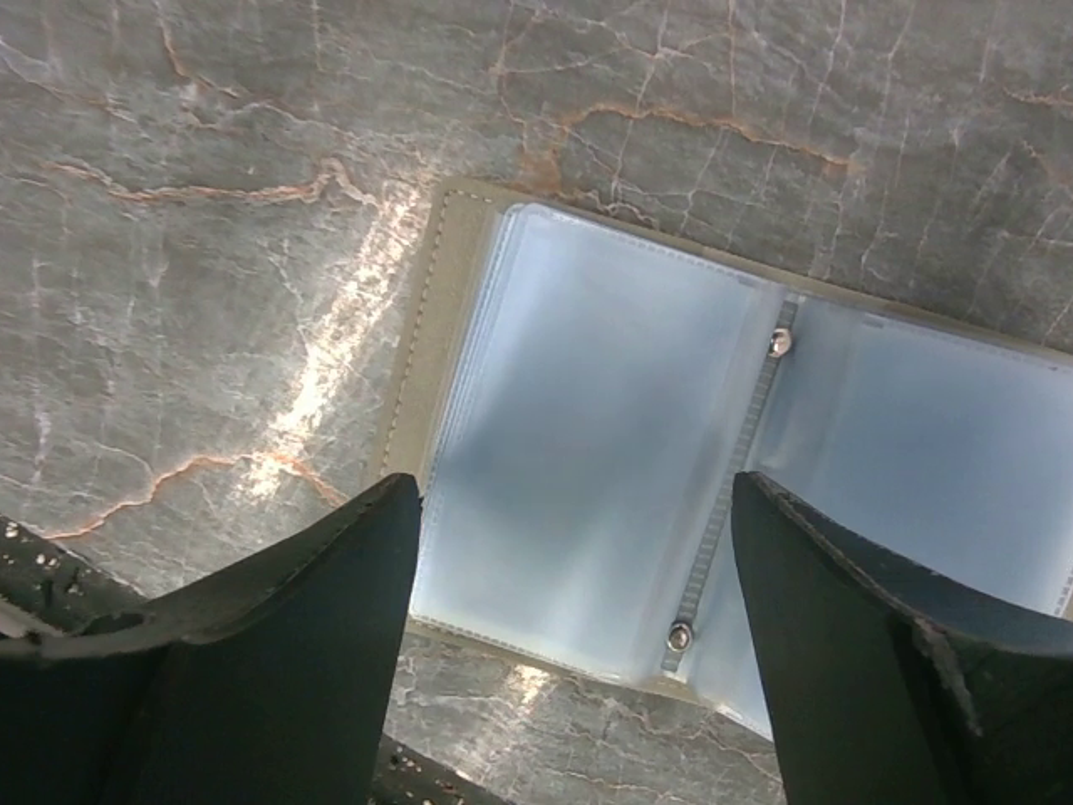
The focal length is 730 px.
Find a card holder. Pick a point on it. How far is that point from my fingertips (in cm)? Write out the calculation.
Where the fingertips would meet: pixel (575, 488), depth ≈ 14.9 cm
Card holder: pixel (602, 381), depth ≈ 16.0 cm
Ahead = object depth − fingertip depth = 16.0 − 14.9 = 1.1 cm
Right of the fingertips ≈ 0.6 cm
Down from the fingertips ≈ -2.2 cm
Total distance = √(ahead² + right² + down²) = √(1.1² + 0.6² + (-2.2)²) = 2.5 cm
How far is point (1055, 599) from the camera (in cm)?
14.2
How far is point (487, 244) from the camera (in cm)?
16.1
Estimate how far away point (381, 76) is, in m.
0.155
